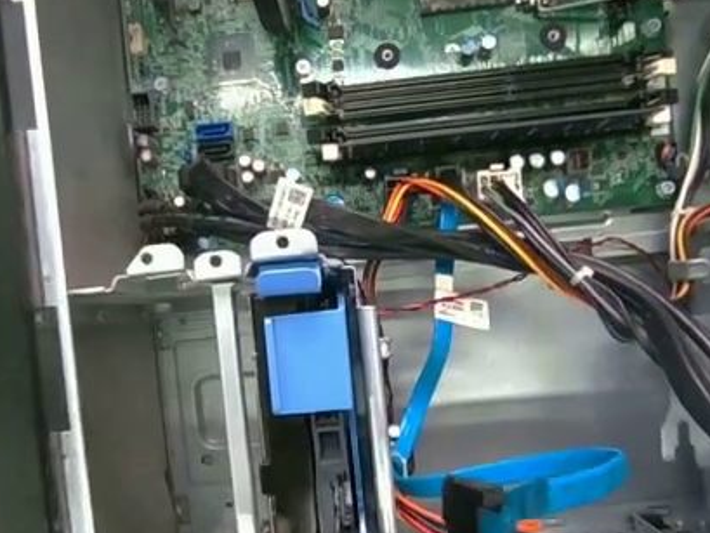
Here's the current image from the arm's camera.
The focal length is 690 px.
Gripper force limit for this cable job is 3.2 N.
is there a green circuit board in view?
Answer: Yes, there's a green circuit board across the top of the view.
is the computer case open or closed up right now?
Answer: It's open, with the board and cables inside exposed.
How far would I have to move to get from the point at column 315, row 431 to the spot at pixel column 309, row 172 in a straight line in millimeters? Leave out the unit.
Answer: 168
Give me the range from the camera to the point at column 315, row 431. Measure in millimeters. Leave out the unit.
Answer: 184
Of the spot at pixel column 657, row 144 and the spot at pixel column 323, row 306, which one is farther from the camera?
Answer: spot at pixel column 657, row 144
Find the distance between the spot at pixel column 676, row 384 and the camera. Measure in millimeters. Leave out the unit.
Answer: 228
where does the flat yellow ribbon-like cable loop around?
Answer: The flat ribbon-like cable is blue, not yellow, and it loops around at the bottom right.
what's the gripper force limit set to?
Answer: The gripper force limit is 3.2 N.
